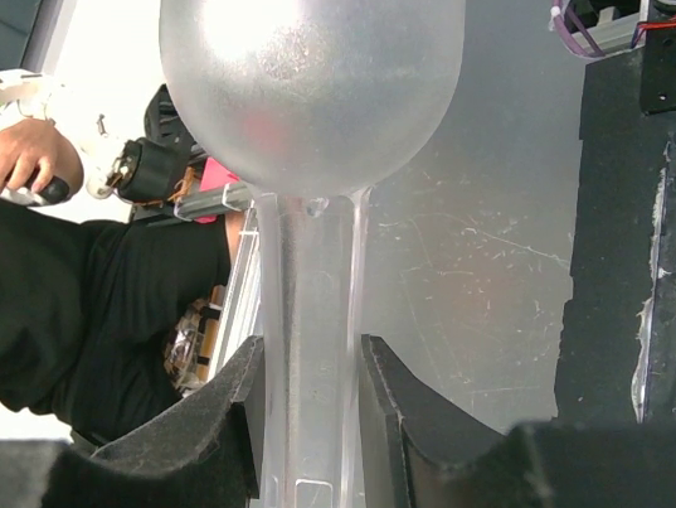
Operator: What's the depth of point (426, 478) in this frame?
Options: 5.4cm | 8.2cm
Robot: 5.4cm
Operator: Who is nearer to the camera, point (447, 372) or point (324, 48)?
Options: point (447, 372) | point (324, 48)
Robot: point (324, 48)
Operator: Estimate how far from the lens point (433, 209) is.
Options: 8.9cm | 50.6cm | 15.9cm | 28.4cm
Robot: 50.6cm
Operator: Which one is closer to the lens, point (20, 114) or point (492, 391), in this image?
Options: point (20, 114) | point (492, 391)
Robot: point (492, 391)
